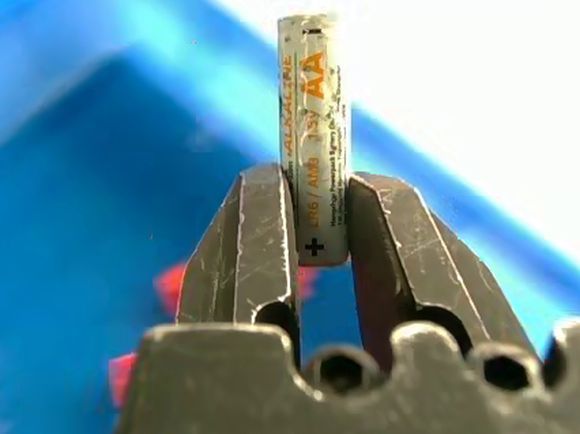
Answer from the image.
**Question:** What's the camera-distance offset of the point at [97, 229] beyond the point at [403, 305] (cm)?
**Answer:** 14.2 centimetres

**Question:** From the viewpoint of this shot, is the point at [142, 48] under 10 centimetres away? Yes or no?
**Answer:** No

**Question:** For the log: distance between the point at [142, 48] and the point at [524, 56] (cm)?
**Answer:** 23.2 centimetres

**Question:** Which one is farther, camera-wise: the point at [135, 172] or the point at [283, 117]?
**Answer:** The point at [135, 172]

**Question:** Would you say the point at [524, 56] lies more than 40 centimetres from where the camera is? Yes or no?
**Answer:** No

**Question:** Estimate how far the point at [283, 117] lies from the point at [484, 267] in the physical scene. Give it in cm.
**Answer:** 4.5 centimetres

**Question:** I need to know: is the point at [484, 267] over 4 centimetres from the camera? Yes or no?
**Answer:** Yes

